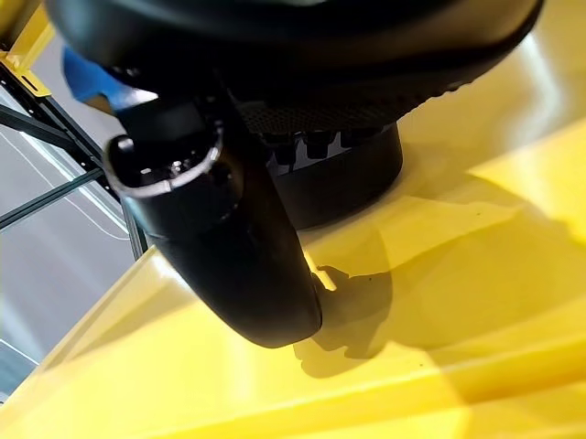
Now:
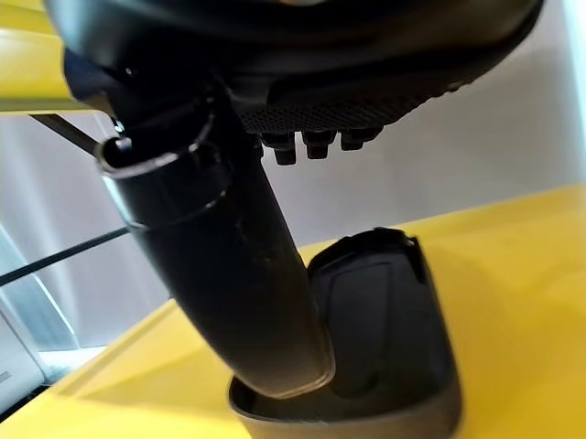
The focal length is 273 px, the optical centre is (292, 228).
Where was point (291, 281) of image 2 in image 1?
on the gripper
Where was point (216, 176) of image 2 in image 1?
on the gripper
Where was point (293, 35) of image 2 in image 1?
on the gripper
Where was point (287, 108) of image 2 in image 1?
on the gripper
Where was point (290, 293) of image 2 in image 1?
on the gripper
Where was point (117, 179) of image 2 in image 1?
on the gripper
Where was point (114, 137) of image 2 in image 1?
on the gripper
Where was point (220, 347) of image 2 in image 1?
on the gripper
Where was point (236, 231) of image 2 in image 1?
on the gripper
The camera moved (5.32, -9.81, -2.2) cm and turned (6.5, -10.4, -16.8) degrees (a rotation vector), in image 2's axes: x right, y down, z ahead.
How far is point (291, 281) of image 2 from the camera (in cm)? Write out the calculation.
Same point in image 1: it moves with the camera, so can't triangulate
Estimated depth ≈ 6.6 cm
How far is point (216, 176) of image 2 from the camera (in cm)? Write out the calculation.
Same point in image 1: it moves with the camera, so can't triangulate
Estimated depth ≈ 5.1 cm
